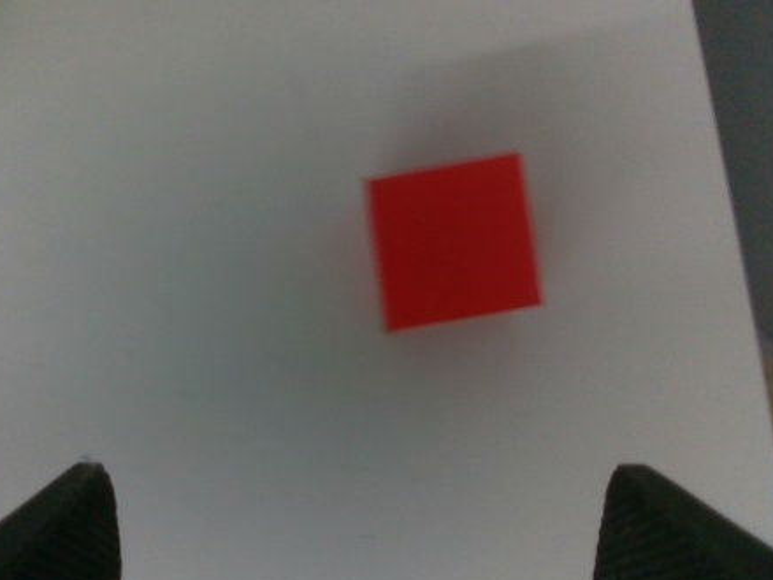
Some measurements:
quick check: the red cube at (454,241) left or right of the tool tip

Looks like right.

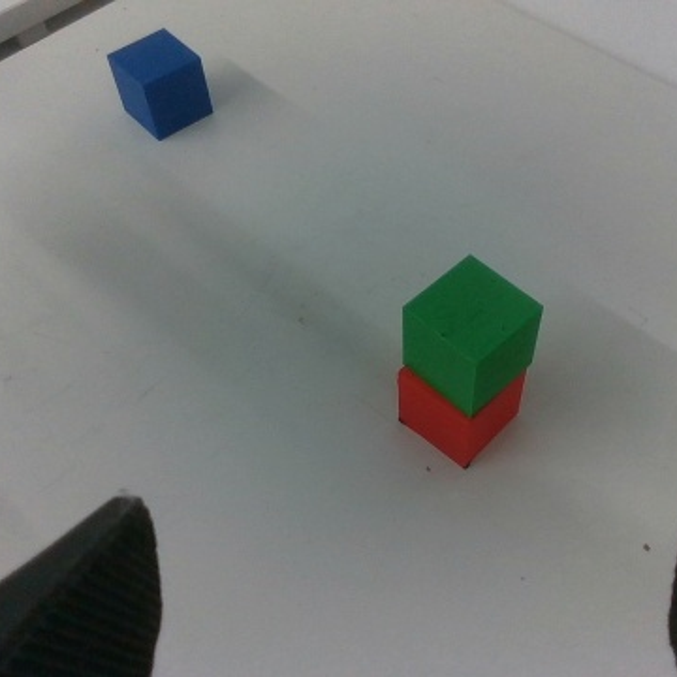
quick check: the green cube at (471,330) left or right of the tool tip

Looks like right.

